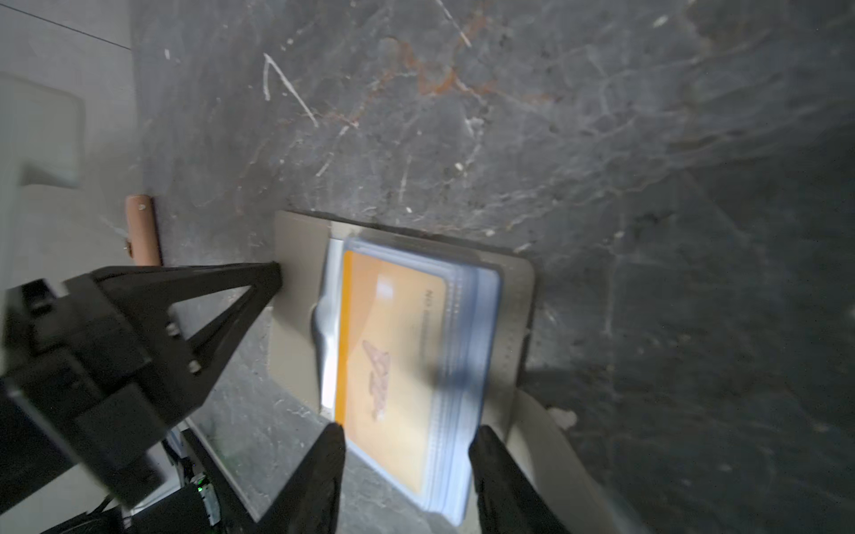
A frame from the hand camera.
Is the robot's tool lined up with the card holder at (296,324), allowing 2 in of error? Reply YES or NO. NO
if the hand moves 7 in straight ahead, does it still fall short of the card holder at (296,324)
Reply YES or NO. NO
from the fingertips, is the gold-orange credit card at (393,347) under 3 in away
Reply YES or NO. YES
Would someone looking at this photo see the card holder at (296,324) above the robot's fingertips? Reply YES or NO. YES
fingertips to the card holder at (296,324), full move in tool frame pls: 2.9 in to the left, then 1.0 in down, then 3.6 in forward
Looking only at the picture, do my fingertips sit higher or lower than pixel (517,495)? higher
